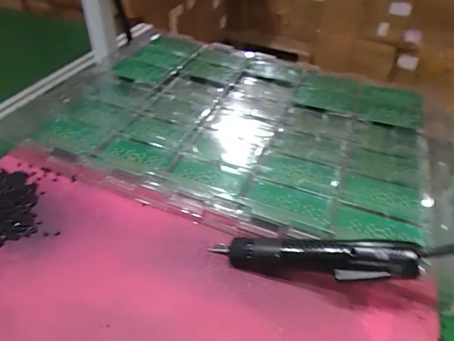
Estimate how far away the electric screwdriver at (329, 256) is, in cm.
38.6
